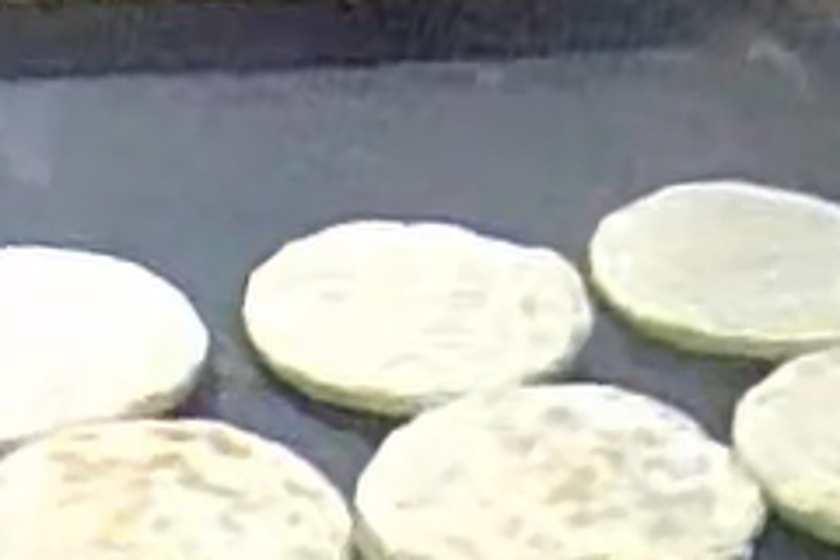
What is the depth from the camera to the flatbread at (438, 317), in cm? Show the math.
Opposite edges: (241, 317), (594, 317)
True size parallel to the image plane ≈ 13.3 cm
Size in the image = 594 − 241 = 353 px
Focal length ≈ 2340 px
Depth = focal length × true size / size in the image = 2340 × 13.3 / 353 = 88.2 cm
